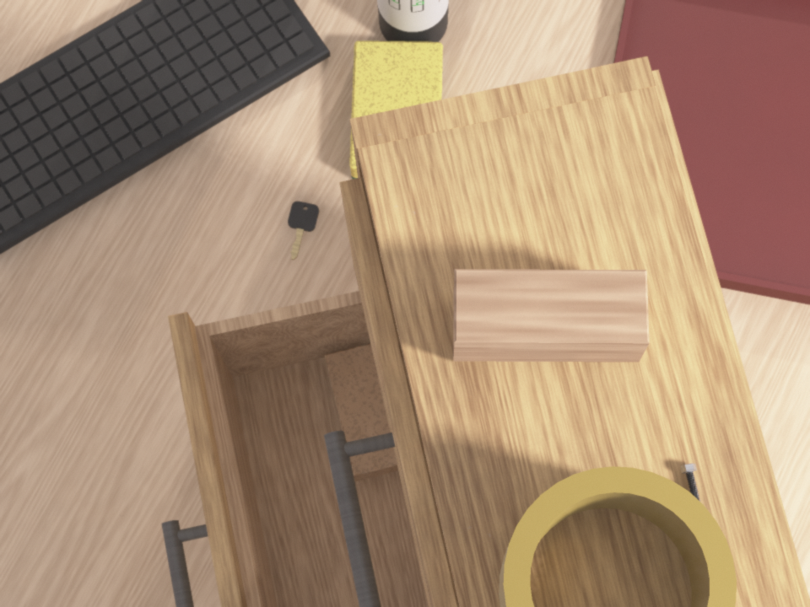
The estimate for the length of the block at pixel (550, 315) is 8.7 cm.
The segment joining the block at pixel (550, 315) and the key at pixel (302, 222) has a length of 61.3 cm.
